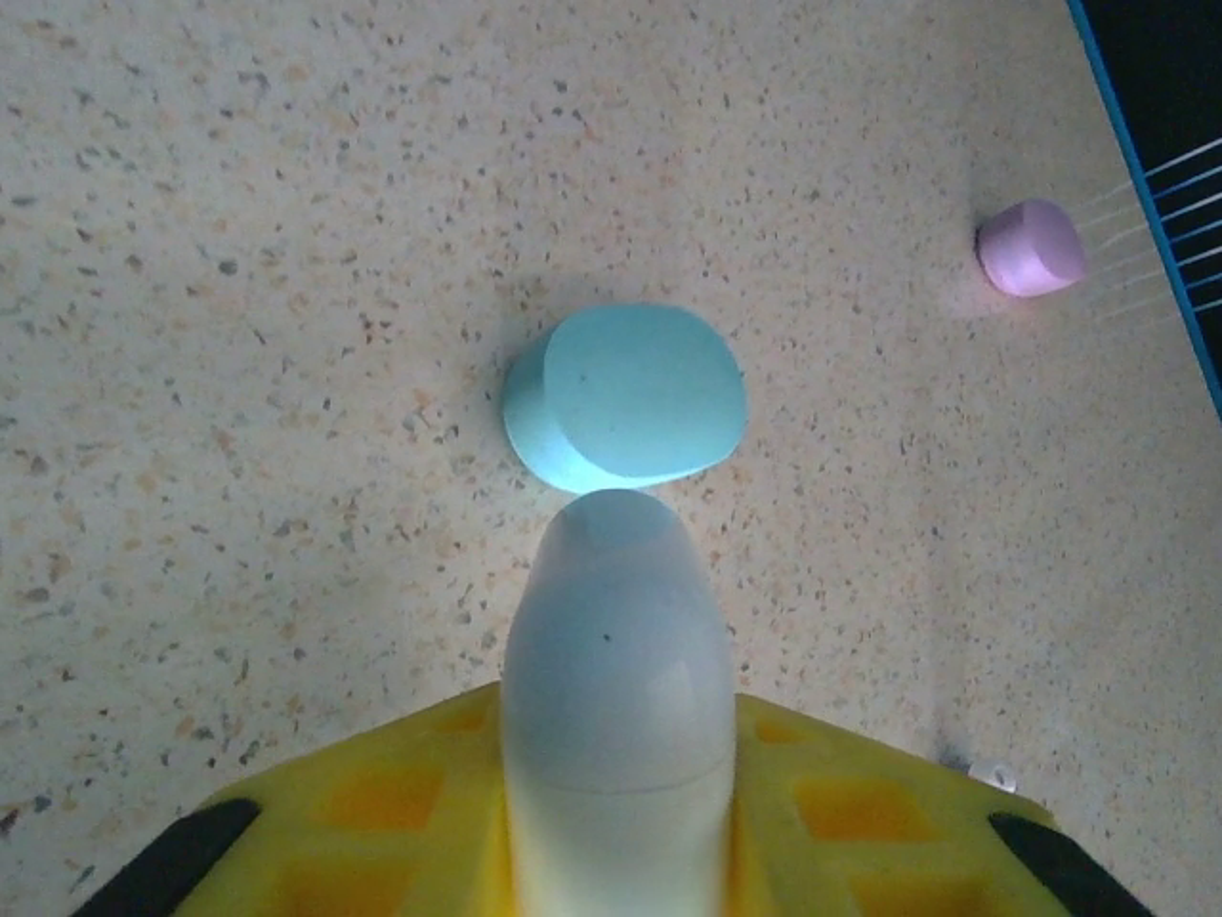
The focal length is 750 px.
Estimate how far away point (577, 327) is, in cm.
15.8
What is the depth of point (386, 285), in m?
0.161
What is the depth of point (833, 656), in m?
0.217
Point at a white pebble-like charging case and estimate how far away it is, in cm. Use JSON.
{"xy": [615, 669], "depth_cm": 6.1}
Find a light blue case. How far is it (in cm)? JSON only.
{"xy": [629, 402], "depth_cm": 16.0}
